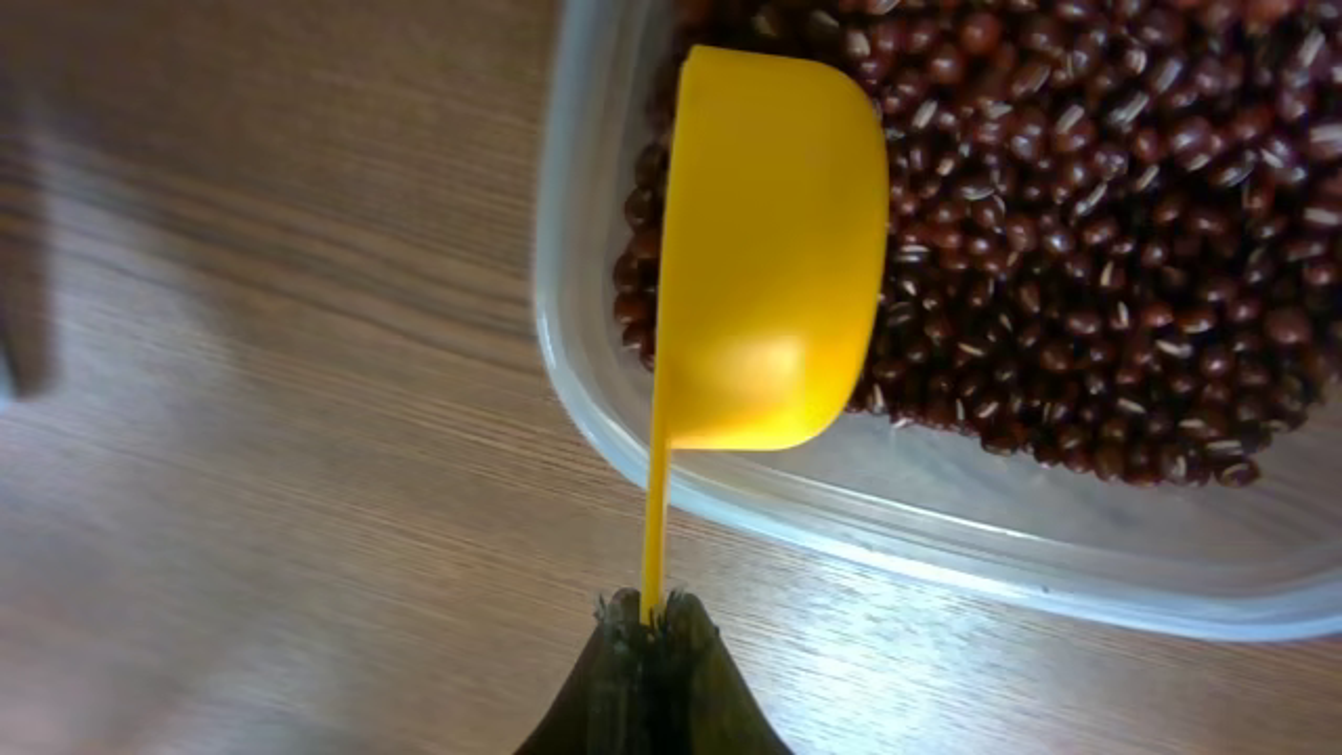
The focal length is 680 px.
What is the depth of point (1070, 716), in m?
0.22
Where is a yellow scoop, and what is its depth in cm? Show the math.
Position in the image: (776, 185)
Endpoints: (658, 333), (865, 351)
Size in pixels = sqrt((865 - 658)^2 + (351 - 333)^2) = 208 px
Real size: about 3.3 cm
Depth = focal length * real size / size in pixels = 680 * 3.3 / 208 = 10.8 cm
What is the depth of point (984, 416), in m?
0.15
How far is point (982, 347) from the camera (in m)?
0.15
